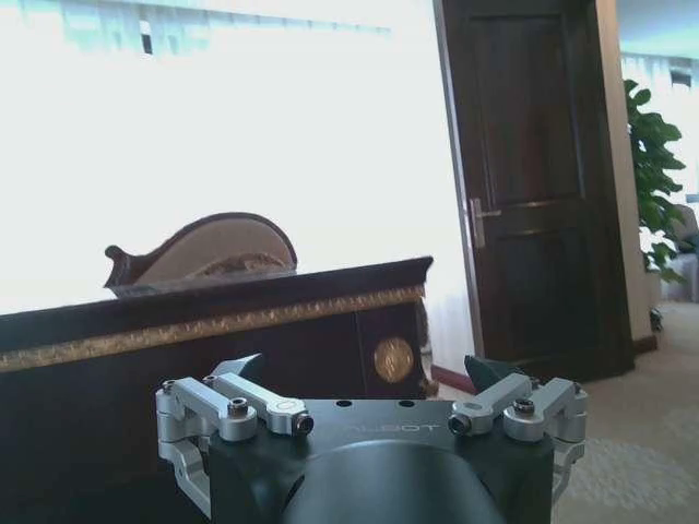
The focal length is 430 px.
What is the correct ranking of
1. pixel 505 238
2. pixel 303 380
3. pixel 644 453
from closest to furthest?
pixel 303 380 < pixel 644 453 < pixel 505 238

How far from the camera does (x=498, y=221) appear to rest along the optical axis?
202.1cm

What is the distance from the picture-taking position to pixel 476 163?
6.589ft

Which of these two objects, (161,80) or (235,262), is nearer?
(235,262)

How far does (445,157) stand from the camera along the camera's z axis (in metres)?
2.148

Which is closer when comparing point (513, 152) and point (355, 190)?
point (513, 152)

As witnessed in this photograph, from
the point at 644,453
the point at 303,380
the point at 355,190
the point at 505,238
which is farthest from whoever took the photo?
the point at 355,190

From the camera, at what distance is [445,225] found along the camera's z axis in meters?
2.219

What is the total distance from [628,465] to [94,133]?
2774 mm

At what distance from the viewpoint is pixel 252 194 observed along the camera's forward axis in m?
2.563

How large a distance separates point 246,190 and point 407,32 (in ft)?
4.143

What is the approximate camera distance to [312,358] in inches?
16.61

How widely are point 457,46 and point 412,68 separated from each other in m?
0.356

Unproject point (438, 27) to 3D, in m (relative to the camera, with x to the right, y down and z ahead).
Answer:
(0.450, -1.143, 2.045)

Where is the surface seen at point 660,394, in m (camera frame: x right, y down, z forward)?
(1.392, 0.576, 1.867)

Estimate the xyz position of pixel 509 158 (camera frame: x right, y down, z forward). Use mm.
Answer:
(788, -507, 2041)

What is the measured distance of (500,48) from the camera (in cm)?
203.5

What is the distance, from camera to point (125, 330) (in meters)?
0.351

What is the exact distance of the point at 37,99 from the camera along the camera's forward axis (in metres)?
2.159

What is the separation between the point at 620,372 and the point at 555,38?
1696mm

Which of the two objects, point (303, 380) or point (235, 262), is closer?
point (303, 380)

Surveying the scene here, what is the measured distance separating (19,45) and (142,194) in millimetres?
921

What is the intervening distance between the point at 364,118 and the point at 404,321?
8.609 feet
